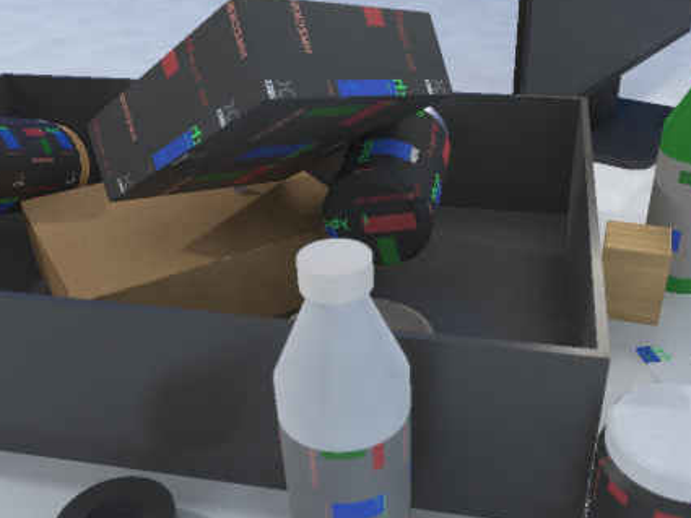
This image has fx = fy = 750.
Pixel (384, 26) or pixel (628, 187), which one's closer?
pixel (384, 26)

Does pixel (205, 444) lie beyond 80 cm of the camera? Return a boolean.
false

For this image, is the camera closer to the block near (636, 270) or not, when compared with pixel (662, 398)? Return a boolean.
false

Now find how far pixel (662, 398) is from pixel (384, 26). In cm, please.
approx. 28.9 cm

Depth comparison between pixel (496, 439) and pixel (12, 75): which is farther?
pixel (12, 75)

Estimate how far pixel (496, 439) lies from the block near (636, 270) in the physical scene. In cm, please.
approx. 23.3 cm

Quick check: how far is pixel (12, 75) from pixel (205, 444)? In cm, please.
approx. 54.7 cm

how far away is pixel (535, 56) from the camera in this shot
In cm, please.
approx. 69.8 cm

